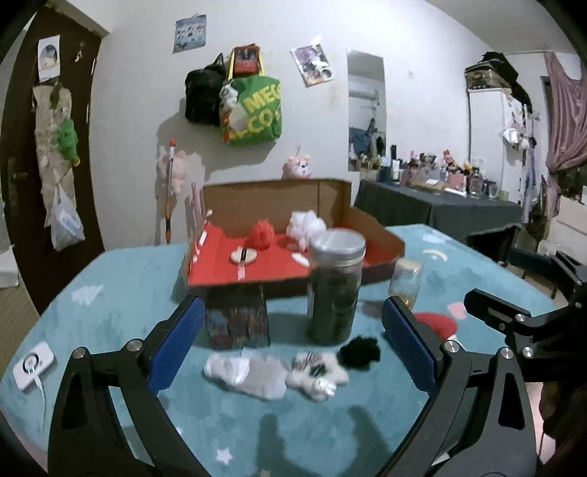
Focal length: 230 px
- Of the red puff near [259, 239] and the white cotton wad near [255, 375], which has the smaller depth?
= white cotton wad
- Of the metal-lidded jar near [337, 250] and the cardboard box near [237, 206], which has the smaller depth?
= metal-lidded jar
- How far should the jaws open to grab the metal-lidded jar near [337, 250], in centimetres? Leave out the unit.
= 5.2
